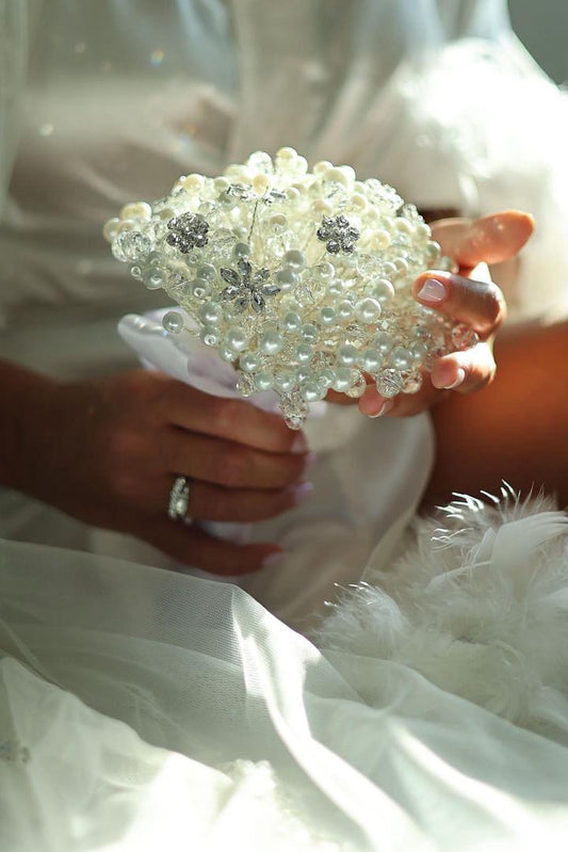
Checking: how far is the pearl bouquet at (292, 276) from my camera right now (mm)?
629

